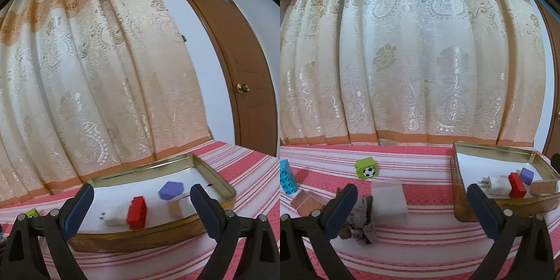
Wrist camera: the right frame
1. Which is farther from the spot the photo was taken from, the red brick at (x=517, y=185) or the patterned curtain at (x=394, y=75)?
the patterned curtain
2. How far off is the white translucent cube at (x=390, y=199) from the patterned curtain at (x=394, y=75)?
about 299 millimetres
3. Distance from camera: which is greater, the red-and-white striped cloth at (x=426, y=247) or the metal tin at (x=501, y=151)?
the metal tin
